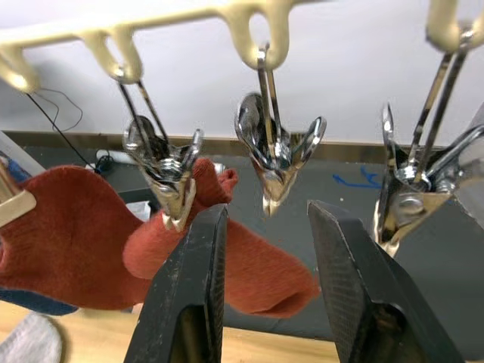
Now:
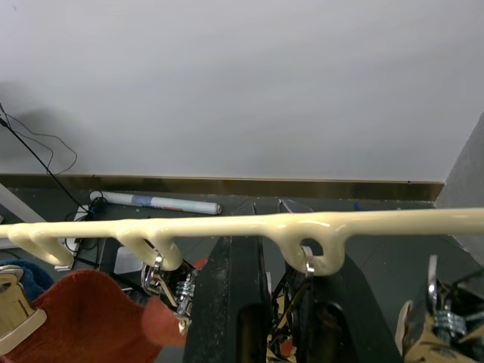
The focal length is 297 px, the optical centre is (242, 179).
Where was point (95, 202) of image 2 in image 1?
[102, 160]
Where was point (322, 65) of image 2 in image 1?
[335, 15]
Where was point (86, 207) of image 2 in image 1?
[93, 165]
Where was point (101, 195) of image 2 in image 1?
[108, 154]
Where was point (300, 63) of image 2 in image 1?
[312, 13]
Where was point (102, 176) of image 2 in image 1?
[108, 135]
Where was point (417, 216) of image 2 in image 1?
moved
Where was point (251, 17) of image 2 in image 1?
out of view
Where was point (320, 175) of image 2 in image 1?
[327, 136]
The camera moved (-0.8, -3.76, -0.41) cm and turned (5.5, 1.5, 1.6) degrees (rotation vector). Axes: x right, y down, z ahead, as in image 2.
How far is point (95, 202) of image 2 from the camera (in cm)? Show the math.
Match in image 1: (102, 160)
Lens distortion: small
With the camera's turn undone = (102, 160) rotated by (-5.5, -1.5, -1.6) degrees = (92, 193)
Parallax in y = 193 - 202 = -9 px, too small to triangulate
Estimated depth ≈ 118.8 cm
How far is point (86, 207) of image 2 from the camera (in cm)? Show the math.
Match in image 1: (93, 165)
Lens distortion: small
With the camera's turn undone = (93, 165) rotated by (-5.5, -1.5, -1.6) degrees = (83, 198)
Parallax in y = 198 - 207 = -9 px, too small to triangulate
Estimated depth ≈ 118.7 cm
